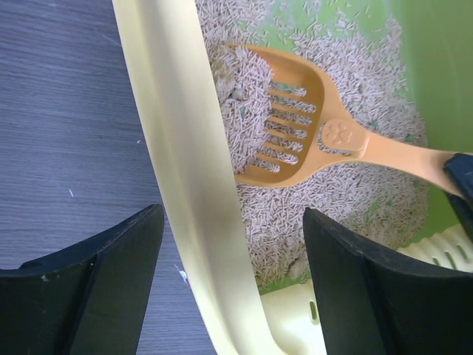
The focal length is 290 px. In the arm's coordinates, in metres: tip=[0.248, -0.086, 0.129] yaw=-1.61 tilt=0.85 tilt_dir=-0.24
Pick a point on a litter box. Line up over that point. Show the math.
Litter box: pixel (208, 260)
Spot straight below the gripper: (232, 211)
Offset right in the image: about -0.015 m
Offset up in the image: about -0.020 m
Image right, in the arm's axes = (cos(yaw), sin(yaw)) = (cos(-1.61), sin(-1.61)) = (-0.039, -0.999)
Image up, in the arm's axes = (-sin(yaw), cos(yaw)) = (0.999, -0.039)
Move = offset right * image right + offset up * image up = -0.015 * (-0.039, -0.999) + (-0.020) * (0.999, -0.039) = (-0.019, 0.016) m
Goal = tip + move = (0.248, -0.086) + (-0.019, 0.016) = (0.229, -0.070) m
Length of the move = sqrt((-0.019)^2 + 0.016^2) = 0.025 m
Lined up before the move (within 0.02 m)? 0.025 >= 0.02, so no
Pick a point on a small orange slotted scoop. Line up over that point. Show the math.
Small orange slotted scoop: pixel (363, 151)
Spot straight below the gripper: (232, 211)
Offset right in the image: about 0.100 m
Offset up in the image: about 0.035 m
Image right, in the arm's axes = (cos(yaw), sin(yaw)) = (cos(-1.61), sin(-1.61)) = (-0.039, -0.999)
Image up, in the arm's axes = (-sin(yaw), cos(yaw)) = (0.999, -0.039)
Move = offset right * image right + offset up * image up = 0.100 * (-0.039, -0.999) + 0.035 * (0.999, -0.039) = (0.031, -0.101) m
Goal = tip + move = (0.248, -0.086) + (0.031, -0.101) = (0.279, -0.187) m
Length of the move = sqrt(0.031^2 + (-0.101)^2) = 0.106 m
Lined up before the move (within 0.02 m)? 0.106 >= 0.02, so no
